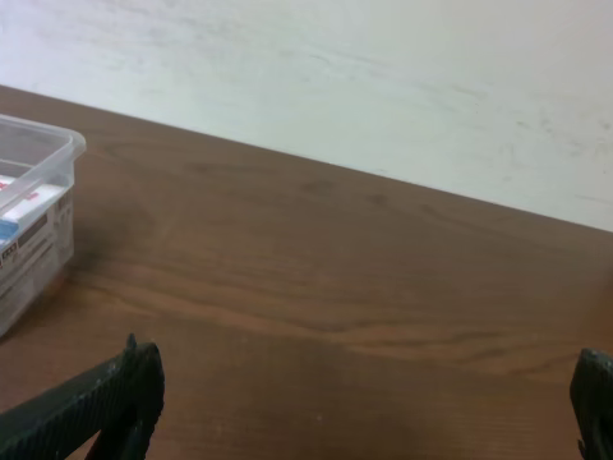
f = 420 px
Query: Is the container at (19, 152) within a radius of 20cm around the gripper fingertips?
Result: no
